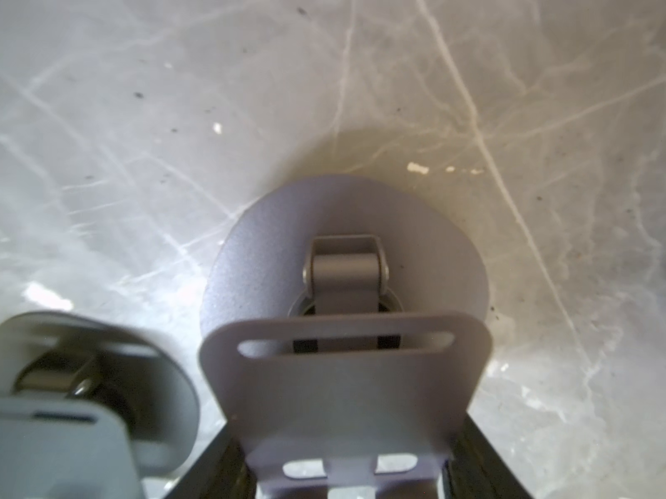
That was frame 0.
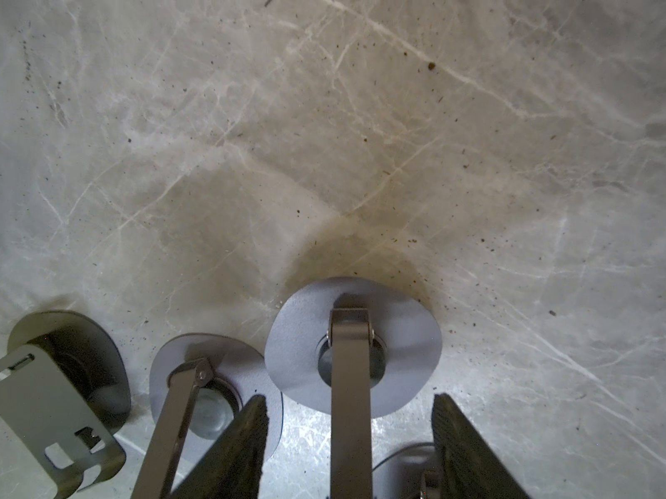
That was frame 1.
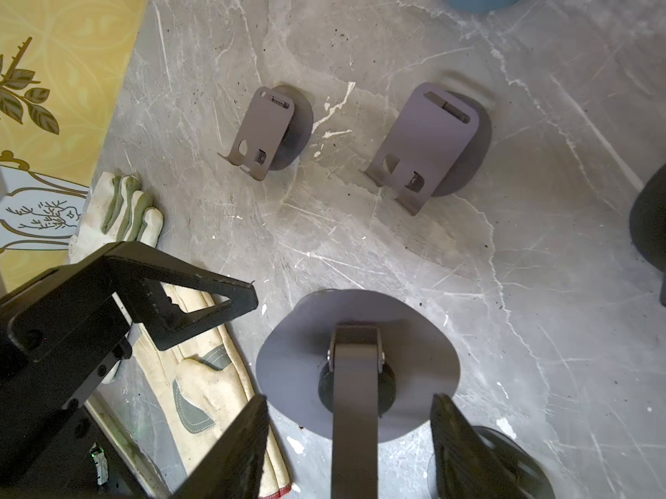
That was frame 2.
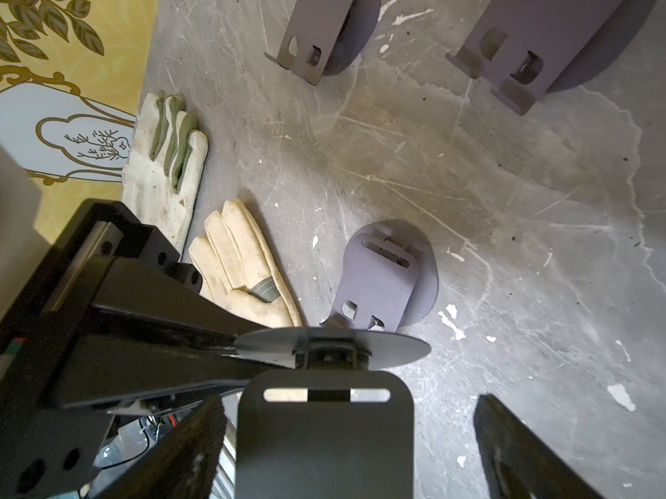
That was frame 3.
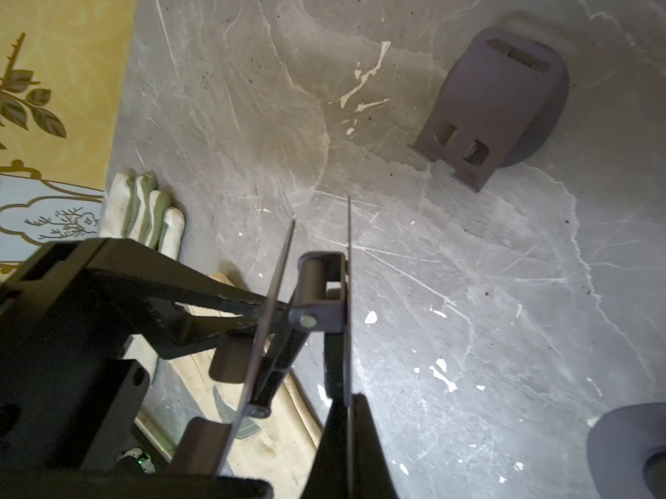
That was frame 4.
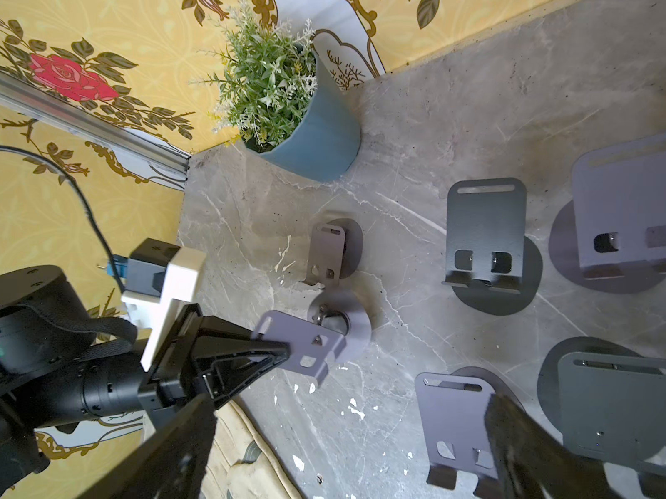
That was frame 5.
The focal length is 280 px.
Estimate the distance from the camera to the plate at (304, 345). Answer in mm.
254 mm.
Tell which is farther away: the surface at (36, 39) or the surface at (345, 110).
The surface at (36, 39).
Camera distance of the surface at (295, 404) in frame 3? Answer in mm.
74 mm.
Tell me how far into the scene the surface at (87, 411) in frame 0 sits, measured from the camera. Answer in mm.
94 mm.
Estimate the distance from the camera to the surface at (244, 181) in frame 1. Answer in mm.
148 mm.
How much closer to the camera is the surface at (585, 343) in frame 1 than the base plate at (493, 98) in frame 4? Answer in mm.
44 mm.
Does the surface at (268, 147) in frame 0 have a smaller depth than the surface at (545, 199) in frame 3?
Yes.
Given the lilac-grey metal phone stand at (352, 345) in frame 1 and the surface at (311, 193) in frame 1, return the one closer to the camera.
The lilac-grey metal phone stand at (352, 345) in frame 1.
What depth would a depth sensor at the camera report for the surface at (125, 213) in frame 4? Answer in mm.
401 mm.
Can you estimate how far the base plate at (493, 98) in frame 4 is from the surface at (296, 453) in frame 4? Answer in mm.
322 mm.
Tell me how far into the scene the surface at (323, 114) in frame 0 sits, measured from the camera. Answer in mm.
78 mm.
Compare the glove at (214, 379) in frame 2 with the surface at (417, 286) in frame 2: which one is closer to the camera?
The surface at (417, 286) in frame 2.
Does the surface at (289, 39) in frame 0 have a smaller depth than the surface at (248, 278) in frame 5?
Yes.
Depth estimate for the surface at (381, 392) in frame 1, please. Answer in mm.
144 mm.
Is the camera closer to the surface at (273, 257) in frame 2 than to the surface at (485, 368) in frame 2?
No.
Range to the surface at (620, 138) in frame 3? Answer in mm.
153 mm.
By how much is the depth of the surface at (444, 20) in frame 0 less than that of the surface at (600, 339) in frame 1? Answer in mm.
61 mm.
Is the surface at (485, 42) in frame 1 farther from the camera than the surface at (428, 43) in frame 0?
Yes.
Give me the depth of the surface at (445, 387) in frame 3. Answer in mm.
213 mm.
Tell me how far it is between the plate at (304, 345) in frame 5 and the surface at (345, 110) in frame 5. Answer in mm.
279 mm.
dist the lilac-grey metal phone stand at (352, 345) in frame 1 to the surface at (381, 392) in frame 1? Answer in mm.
49 mm.
